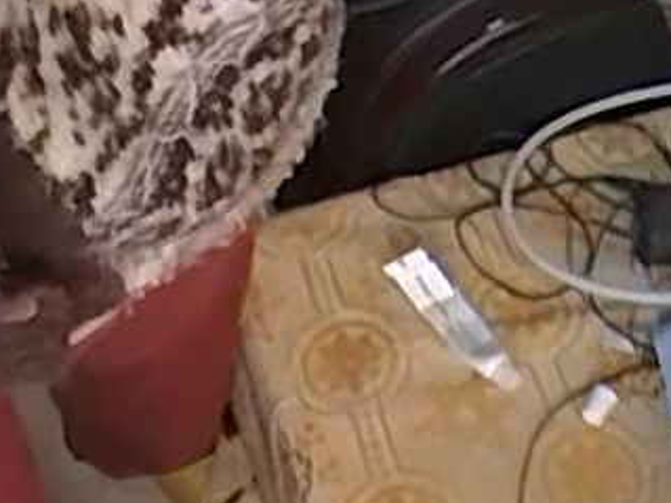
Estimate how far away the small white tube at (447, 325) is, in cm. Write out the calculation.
Edge pixels: (400, 255), (513, 390)
Physical span: about 11.2 cm
Apparent span = sqrt((513 - 400)^2 + (390 - 255)^2) = 176 px
Focal length: about 1310 px
Distance from the camera = focal length * physical span / apparent span = 1310 * 11.2 / 176 = 83.4 cm
